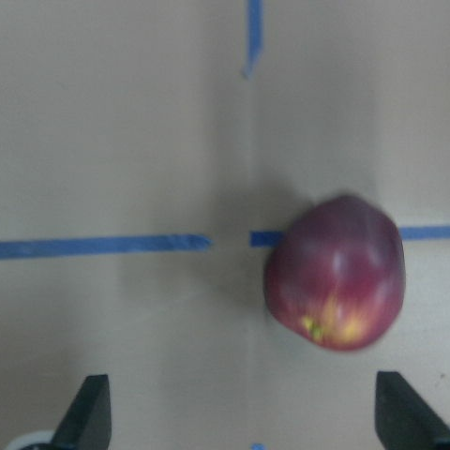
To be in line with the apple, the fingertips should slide 5.0 cm right.
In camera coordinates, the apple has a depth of 24.2 cm.
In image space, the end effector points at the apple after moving up.
